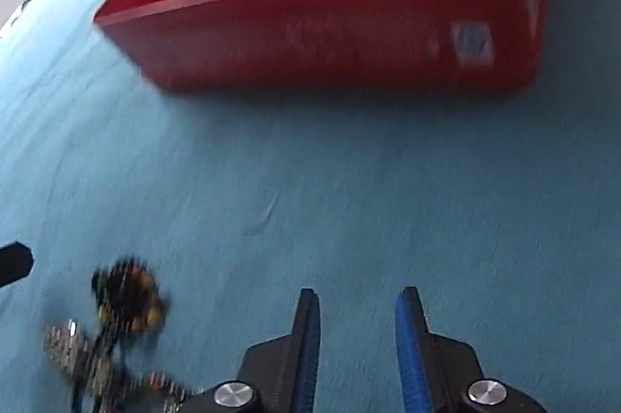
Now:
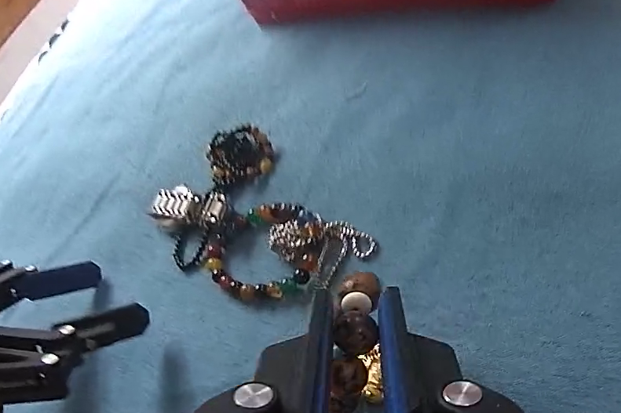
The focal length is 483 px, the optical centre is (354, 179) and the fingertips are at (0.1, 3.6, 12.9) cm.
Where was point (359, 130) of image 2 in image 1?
[258, 287]
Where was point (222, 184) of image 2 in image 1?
[110, 331]
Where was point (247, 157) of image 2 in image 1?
[133, 303]
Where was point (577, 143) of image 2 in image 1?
[545, 347]
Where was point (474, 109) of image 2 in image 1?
[407, 273]
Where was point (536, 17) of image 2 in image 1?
[500, 115]
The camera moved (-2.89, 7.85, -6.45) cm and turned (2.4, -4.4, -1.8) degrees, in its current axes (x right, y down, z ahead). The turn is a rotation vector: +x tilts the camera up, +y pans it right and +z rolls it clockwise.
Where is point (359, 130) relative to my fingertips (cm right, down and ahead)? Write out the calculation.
In image 1: (258, 287)
Lens distortion: small
Corrected for the turn = (258, 287) rotated by (-2.4, 4.4, 1.8) degrees = (292, 304)
Disparity in y = 304 - 130 = 174 px
Pixels from centre = 304 - 179 = 125 px
Depth = (focal length * move down - pixels from centre * move ahead) / disparity = (483 * 7.85 - 125 * (-6.45)) / 174 = (3791.55 - (-806.25)) / 174 = 4597.8 / 174 = 26.4 cm
Right of the camera = (x - centre x) * depth / focal length = (359 - 354) * 26.4 / 483 = 0.3 cm
Down from the camera = (y - centre y) * depth / focal length = (130 - 179) * 26.4 / 483 = -2.7 cm
From the fingertips = (right, down, depth) - fingertips = (0.3, -2.7, 26.4) - (0.1, 3.6, 12.9) = (0.2, -6.3, 13.5) cm
Would the fingertips close on that exact spot? no
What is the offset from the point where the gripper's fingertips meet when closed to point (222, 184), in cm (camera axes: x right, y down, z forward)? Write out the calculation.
In image 1: (110, 331)
Lens distortion: too large to triangulate
Estimated depth ~ 28.2 cm
Right of the camera ~ -7.9 cm
Down from the camera ~ 0.3 cm
From the fingertips = (right, down, depth) - fingertips = (-7.9, 0.3, 28.2) - (0.1, 3.6, 12.9) = (-8.0, -3.3, 15.3) cm
Would the fingertips close on that exact spot? no
